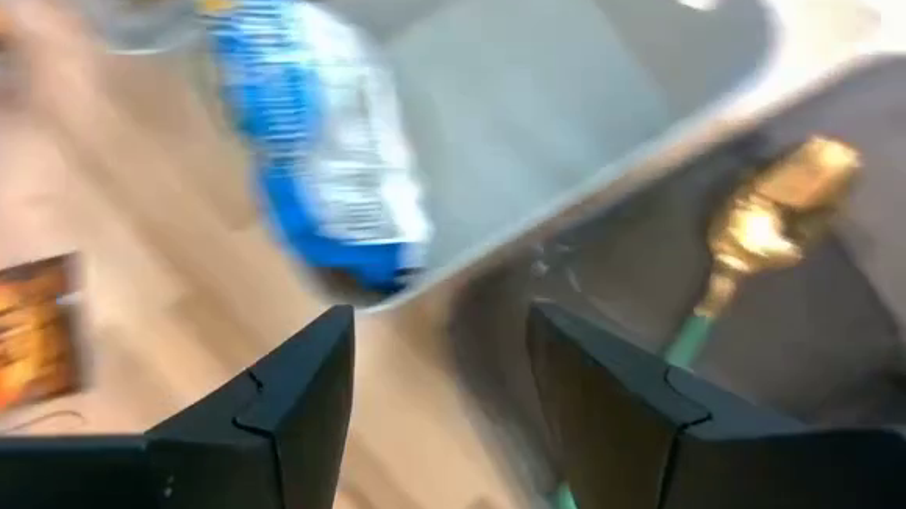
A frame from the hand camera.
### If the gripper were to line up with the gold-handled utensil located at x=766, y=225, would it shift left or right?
Right.

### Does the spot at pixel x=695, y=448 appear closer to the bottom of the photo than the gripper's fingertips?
Yes.

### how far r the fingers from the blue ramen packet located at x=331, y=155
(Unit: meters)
About 0.092 meters.

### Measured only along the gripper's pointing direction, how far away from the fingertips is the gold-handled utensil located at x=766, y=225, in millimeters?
About 117 millimeters.

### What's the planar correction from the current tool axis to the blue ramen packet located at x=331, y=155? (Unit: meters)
0.035 meters to the left and 0.023 meters up.

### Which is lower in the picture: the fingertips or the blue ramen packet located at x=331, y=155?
The fingertips.

